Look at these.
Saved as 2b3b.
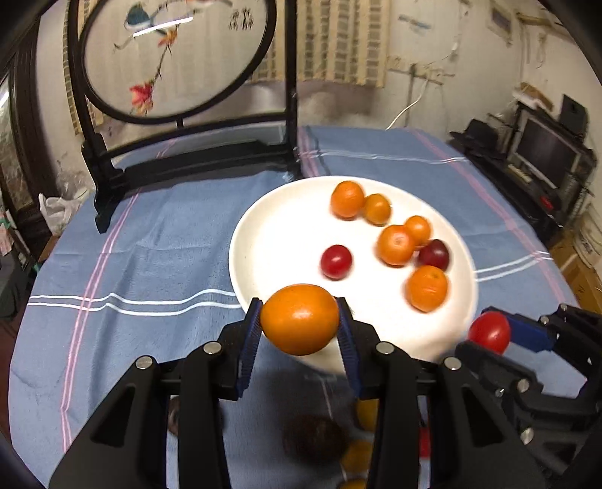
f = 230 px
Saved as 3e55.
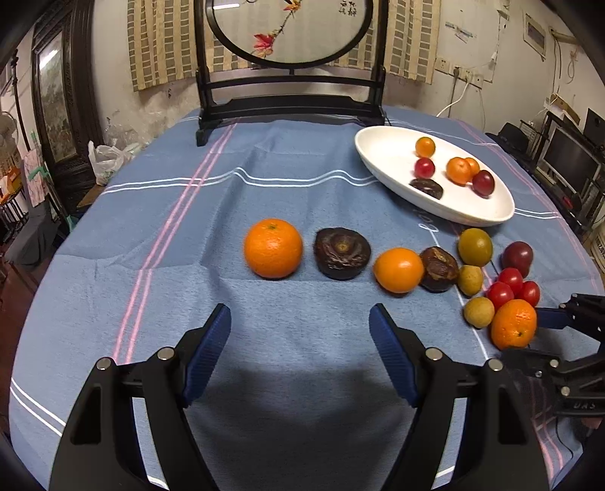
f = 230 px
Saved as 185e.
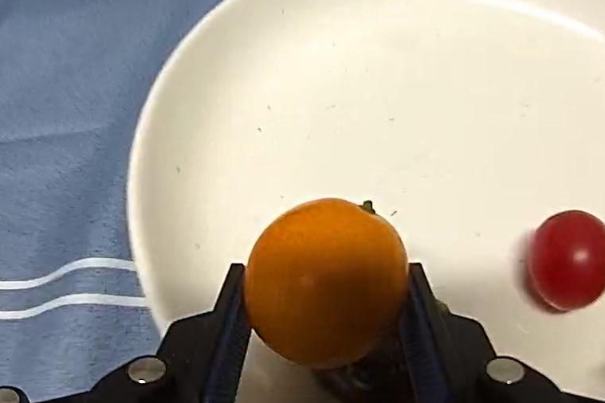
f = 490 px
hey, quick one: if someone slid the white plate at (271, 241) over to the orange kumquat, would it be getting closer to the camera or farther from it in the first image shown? closer
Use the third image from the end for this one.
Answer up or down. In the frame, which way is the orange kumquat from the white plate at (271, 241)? down
